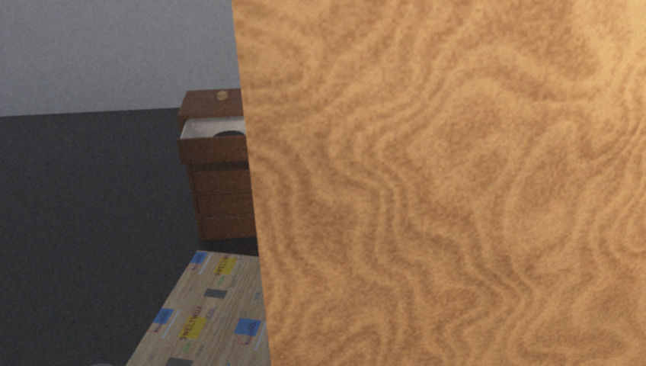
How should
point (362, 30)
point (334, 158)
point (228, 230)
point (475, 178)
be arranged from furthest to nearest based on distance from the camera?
point (228, 230) → point (475, 178) → point (334, 158) → point (362, 30)

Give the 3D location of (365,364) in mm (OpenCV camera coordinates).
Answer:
(30, 128, 364)

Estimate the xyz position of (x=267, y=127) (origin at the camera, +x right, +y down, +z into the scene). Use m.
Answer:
(-0.028, -0.028, 0.259)

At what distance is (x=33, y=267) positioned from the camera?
7.959 ft

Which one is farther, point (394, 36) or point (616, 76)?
point (616, 76)

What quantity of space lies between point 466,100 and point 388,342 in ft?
0.587

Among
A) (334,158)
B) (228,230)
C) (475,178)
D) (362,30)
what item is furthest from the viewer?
(228,230)

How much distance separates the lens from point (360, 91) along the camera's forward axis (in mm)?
257

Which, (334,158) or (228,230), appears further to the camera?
(228,230)

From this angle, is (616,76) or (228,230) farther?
(228,230)

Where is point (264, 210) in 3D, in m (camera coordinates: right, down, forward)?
(-0.032, 0.015, 0.284)

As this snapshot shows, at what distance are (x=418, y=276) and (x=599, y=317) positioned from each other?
158 mm

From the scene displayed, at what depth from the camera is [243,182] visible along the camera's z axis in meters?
2.410

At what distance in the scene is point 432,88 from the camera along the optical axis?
0.263 metres

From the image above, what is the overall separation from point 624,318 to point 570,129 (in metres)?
0.186

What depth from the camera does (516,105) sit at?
0.277 m

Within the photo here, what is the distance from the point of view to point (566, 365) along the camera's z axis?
40.6 centimetres

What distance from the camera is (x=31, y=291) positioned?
2284 millimetres

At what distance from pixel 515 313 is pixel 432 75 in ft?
0.647

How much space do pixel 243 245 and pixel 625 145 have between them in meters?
2.322

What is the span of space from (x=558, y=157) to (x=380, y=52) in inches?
5.11

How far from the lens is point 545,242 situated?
0.333m

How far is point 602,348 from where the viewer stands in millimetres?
403
